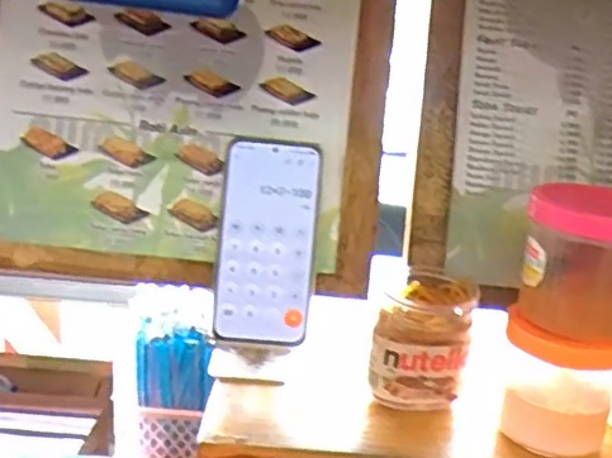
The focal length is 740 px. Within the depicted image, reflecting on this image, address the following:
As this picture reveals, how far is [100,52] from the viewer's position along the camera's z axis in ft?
2.099

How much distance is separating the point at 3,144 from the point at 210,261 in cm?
20.6

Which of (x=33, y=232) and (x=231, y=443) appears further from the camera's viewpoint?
(x=33, y=232)

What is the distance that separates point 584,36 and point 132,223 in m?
0.421

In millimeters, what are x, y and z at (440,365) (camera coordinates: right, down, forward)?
(101, 103, 557)

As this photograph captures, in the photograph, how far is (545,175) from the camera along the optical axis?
2.040 ft

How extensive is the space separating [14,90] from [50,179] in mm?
84

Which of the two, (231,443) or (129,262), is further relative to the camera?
(129,262)

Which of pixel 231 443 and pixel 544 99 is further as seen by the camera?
pixel 544 99

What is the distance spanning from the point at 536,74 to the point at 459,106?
74 millimetres

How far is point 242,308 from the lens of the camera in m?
0.595

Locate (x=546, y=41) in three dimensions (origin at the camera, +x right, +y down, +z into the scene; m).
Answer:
(0.208, -0.163, 0.636)

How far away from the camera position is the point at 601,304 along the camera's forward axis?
511 mm

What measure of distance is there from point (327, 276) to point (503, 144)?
0.186 meters

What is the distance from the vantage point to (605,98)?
628mm

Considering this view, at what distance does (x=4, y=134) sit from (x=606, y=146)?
0.513 m

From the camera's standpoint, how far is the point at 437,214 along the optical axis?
0.613 m

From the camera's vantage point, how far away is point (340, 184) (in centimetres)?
63.3

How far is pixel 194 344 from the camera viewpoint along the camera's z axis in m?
0.806

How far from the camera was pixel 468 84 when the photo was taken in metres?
0.627

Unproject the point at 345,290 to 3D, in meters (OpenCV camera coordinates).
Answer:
(0.033, 0.052, 0.626)
